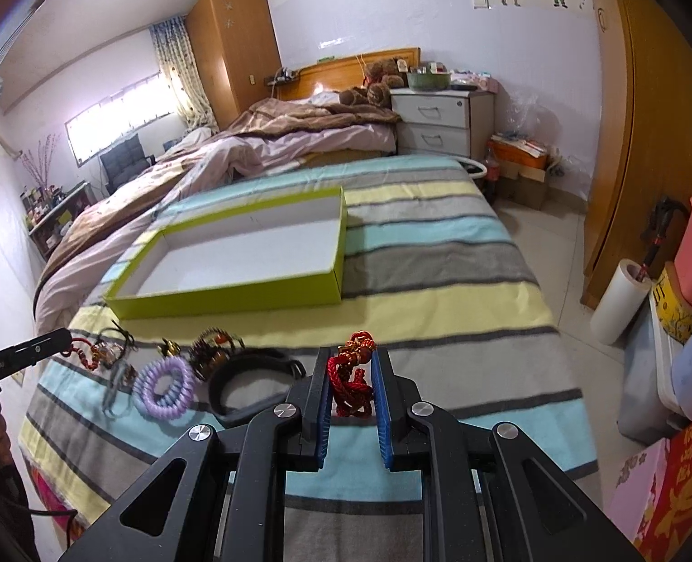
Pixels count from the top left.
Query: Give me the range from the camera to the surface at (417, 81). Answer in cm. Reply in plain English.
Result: Looking through the camera, the surface at (417, 81) is about 99.1 cm away.
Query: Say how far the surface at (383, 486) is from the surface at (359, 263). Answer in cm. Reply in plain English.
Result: The direct distance between the surface at (383, 486) and the surface at (359, 263) works out to 18.0 cm.
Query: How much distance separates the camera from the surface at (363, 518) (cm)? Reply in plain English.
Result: The surface at (363, 518) appears at a camera distance of 9.9 cm.
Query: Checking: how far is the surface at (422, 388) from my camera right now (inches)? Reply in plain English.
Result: From where the picture was taken, the surface at (422, 388) is about 5.9 in away.
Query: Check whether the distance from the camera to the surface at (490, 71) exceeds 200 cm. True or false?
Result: False
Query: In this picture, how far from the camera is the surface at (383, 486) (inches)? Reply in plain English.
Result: Looking through the camera, the surface at (383, 486) is about 4.4 in away.
